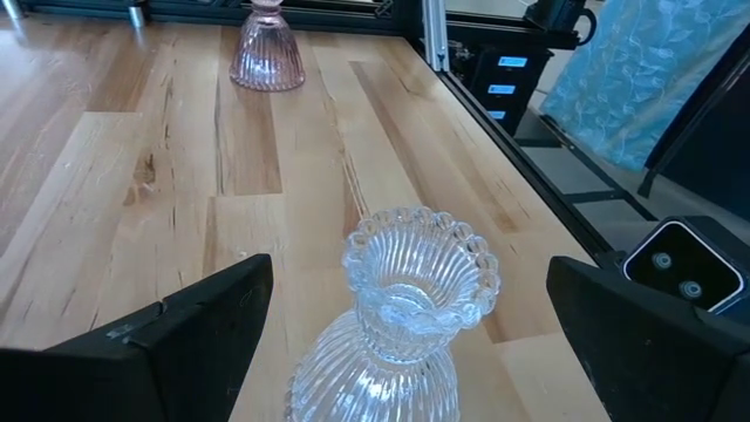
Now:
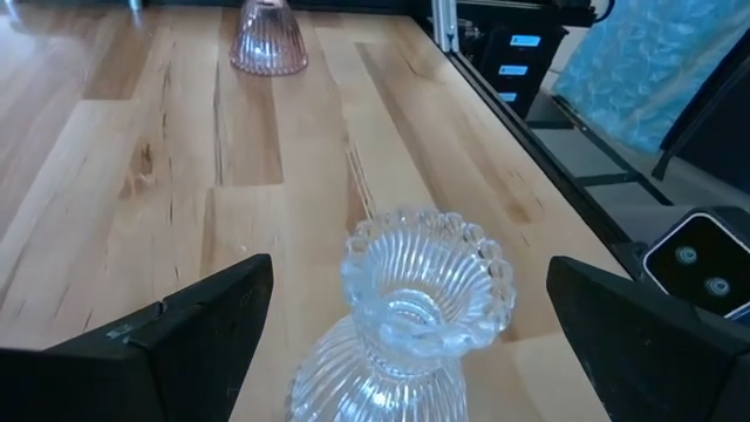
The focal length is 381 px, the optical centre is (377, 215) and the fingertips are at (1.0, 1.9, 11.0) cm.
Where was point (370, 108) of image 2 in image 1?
[365, 123]
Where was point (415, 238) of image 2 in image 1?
[410, 235]
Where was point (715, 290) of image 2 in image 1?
[689, 292]
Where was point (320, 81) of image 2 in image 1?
[317, 97]
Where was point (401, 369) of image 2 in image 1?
[397, 355]
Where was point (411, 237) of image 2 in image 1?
[407, 234]
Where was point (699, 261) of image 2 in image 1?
[673, 266]
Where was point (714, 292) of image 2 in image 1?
[688, 295]
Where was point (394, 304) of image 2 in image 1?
[391, 294]
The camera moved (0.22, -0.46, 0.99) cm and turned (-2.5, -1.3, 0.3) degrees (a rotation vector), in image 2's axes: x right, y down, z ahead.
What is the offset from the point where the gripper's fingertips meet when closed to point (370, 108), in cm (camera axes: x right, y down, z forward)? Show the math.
In image 1: (365, 123)
Lens distortion: small
With the camera's turn undone = (365, 123) rotated by (2.5, 1.3, -0.3) degrees = (373, 105)
Parallax in x = 373 - 370 = 3 px, too small to triangulate
Depth ≈ 31.0 cm
Right of the camera = (x - centre x) × depth / focal length = (370 - 377) × 31.0 / 381 = -0.6 cm
Down from the camera = (y - centre y) × depth / focal length = (108 - 215) × 31.0 / 381 = -8.7 cm
Offset = (right, down, depth) - fingertips = (-0.6, -8.7, 31.0) - (1.0, 1.9, 11.0) = (-1.6, -10.6, 20.0) cm
Between the fingers? no
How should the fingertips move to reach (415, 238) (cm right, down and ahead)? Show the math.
In image 1: (410, 235)
Lens distortion: small
With the camera's turn undone = (410, 235) rotated by (2.5, 1.3, -0.3) degrees = (419, 218)
Parallax in y = 218 - 238 = -20 px
Pixels from centre = 218 - 215 = 3 px
Depth = (focal length × move down - pixels from centre × move ahead) / parallax = (381 × (-0.46) - 3 × 0.99) / (-20) = (-175.26 - 2.97) / (-20) = -178.23 / (-20) = 8.9 cm
Right of the camera = (x - centre x) × depth / focal length = (415 - 377) × 8.9 / 381 = 0.9 cm
Down from the camera = (y - centre y) × depth / focal length = (238 - 215) × 8.9 / 381 = 0.5 cm
Offset = (right, down, depth) - fingertips = (0.9, 0.5, 8.9) - (1.0, 1.9, 11.0) = (-0.1, -1.4, -2.1) cm
Between the fingers? no
